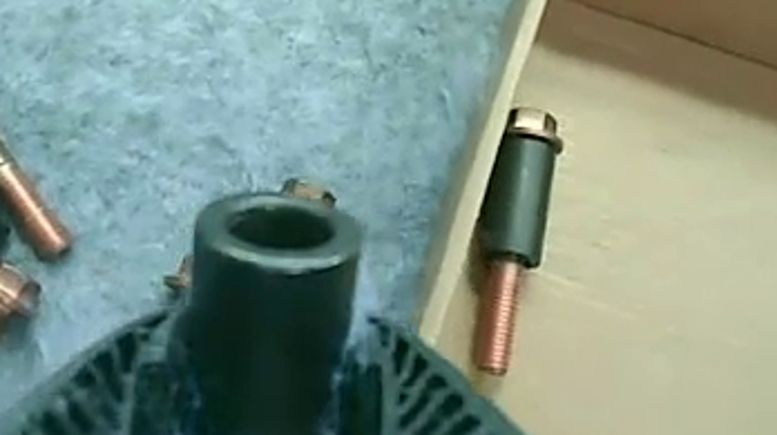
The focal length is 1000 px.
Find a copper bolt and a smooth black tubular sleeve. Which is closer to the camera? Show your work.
Copper bolt: at (7, 295), depth ≈ 26.6 cm
Smooth black tubular sleeve: at (264, 317), depth ≈ 10.3 cm
Depths: 10.3 < 26.6
Closer to the camera: smooth black tubular sleeve
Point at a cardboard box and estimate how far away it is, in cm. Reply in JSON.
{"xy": [762, 362], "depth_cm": 28.3}
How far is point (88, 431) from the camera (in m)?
0.098
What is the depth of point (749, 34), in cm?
30.5
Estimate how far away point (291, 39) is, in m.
0.313
